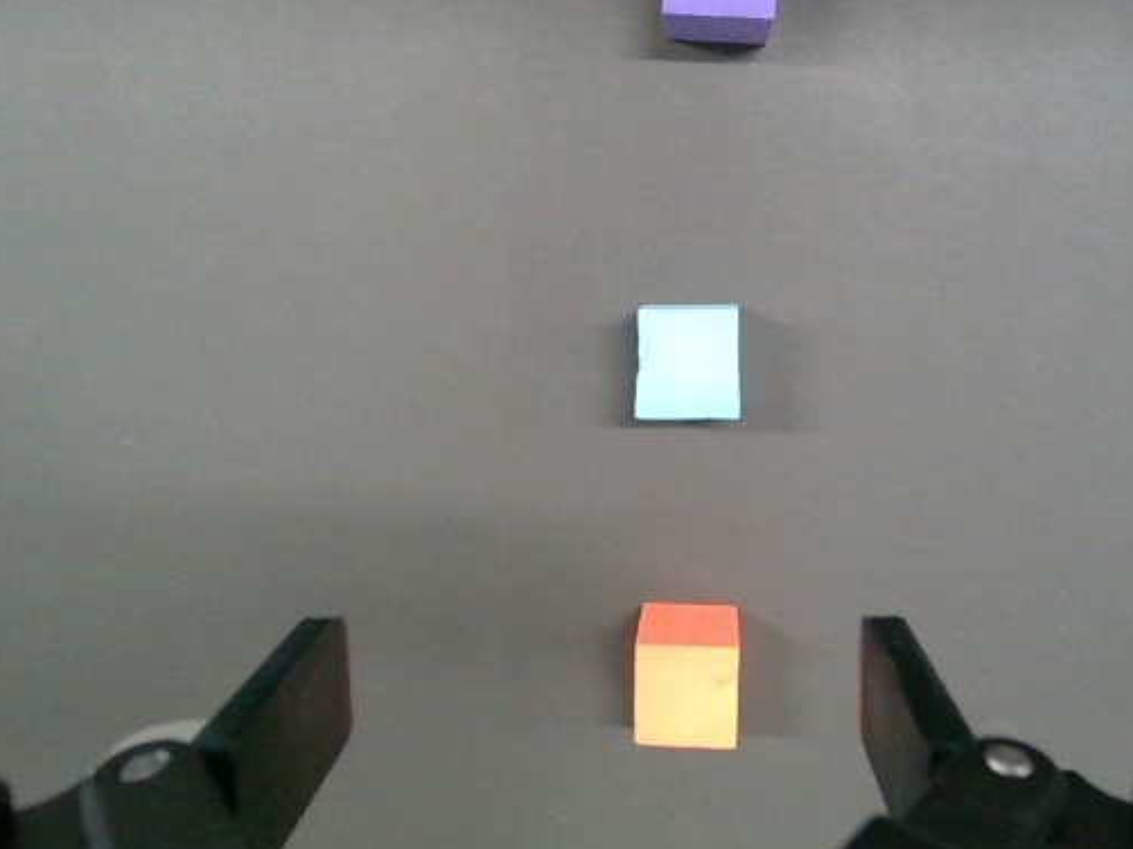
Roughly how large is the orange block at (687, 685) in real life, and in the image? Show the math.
True size ≈ 8.3 cm
Edges: (687, 604), (687, 748)
Apparent size = 748 - 604 = 144 px
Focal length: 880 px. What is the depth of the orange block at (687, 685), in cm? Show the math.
Depth = focal length × true size / apparent size = 880 × 8.3 / 144 = 50.7 cm
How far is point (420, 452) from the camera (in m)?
0.563
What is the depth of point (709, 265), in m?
0.537
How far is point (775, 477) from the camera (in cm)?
54.7
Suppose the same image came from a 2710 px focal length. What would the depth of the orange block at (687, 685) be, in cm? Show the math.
Depth = focal length × true size / apparent size = 2710 × 8.3 / 144 = 156.2 cm
